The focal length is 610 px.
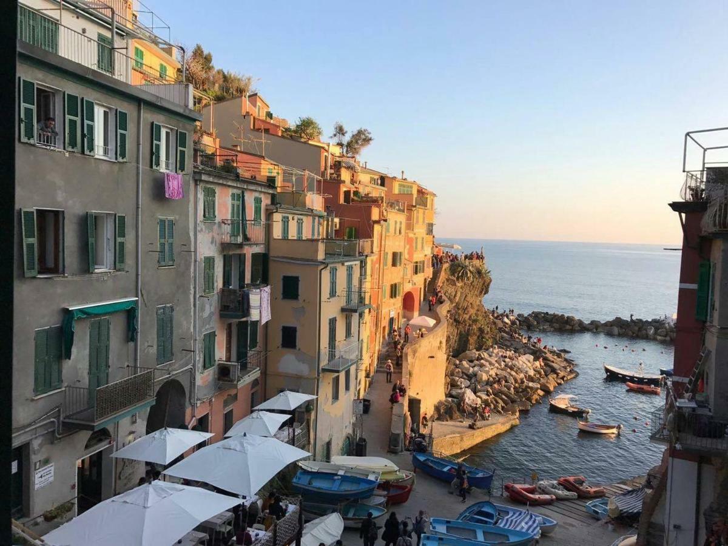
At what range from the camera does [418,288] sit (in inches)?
2729

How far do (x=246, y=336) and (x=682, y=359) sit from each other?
1809 centimetres

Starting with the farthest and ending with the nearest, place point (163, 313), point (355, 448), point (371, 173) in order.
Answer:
1. point (371, 173)
2. point (355, 448)
3. point (163, 313)

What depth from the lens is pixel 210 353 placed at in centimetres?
2514

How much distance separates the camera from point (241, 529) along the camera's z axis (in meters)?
16.7

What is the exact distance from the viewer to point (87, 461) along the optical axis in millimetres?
19078

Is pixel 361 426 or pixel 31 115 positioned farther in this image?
pixel 361 426

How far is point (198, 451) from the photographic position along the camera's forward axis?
1839 cm

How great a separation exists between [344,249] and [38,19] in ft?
69.2

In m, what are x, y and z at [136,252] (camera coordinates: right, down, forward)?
(-7.55, -0.67, 20.19)

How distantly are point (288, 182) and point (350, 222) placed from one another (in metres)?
7.13

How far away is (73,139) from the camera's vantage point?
1688 cm

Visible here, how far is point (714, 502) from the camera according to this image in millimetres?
20203

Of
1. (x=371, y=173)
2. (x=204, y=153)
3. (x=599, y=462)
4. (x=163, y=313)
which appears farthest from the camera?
(x=371, y=173)

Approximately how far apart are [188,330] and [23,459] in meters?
8.51

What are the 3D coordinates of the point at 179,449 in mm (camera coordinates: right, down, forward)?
(-5481, 5264, 18094)

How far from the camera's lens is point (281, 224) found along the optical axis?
31.4 m

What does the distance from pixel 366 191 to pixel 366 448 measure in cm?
3058

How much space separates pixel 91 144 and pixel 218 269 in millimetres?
8989

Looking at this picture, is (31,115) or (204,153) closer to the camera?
(31,115)

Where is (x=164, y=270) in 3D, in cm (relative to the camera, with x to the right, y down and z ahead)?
(-716, -10, 2177)

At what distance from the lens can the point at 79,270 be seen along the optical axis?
17.5 metres
